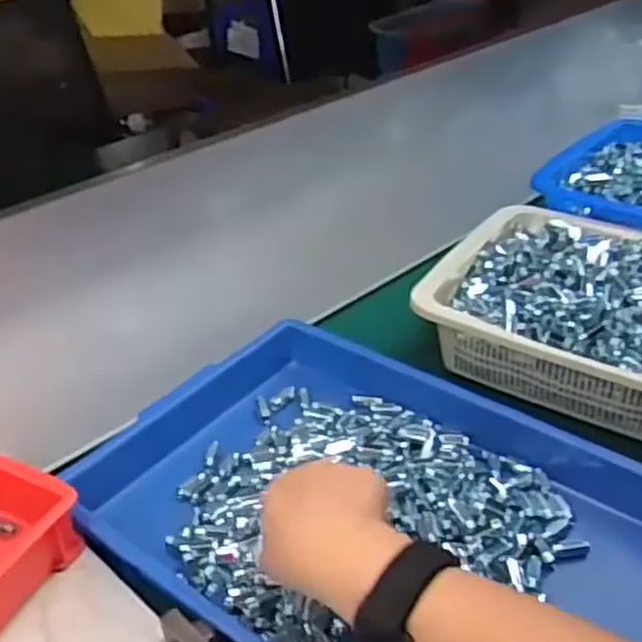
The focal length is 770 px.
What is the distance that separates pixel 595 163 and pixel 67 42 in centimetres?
177.5

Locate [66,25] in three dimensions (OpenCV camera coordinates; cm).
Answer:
(-72.1, -83.3, 219.8)

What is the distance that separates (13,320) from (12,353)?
30 mm

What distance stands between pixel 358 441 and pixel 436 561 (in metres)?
0.26

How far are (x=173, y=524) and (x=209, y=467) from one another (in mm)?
66

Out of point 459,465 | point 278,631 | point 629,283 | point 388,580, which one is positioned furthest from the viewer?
point 629,283

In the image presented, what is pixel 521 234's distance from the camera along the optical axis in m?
0.80

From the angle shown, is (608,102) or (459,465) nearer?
(459,465)

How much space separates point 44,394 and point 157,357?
0.357 feet

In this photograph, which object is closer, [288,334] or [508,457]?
[508,457]

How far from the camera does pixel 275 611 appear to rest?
0.50m

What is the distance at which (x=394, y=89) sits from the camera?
2.476ft

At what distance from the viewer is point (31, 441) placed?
2.312ft

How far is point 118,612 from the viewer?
491mm

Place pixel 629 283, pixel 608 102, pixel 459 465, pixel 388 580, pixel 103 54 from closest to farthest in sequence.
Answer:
1. pixel 388 580
2. pixel 459 465
3. pixel 629 283
4. pixel 608 102
5. pixel 103 54

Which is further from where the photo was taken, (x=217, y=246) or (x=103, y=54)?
(x=103, y=54)

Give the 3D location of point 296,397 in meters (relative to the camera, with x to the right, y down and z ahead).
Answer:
(-0.022, 0.071, 0.703)

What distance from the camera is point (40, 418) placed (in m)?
0.71

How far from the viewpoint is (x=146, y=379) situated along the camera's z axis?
28.91 inches

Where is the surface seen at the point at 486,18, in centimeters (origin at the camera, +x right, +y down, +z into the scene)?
(34.4, -62.5, 162.9)

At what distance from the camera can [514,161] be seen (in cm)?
86.5

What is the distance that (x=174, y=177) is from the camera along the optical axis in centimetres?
69.5

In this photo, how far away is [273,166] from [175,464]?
28.3 cm
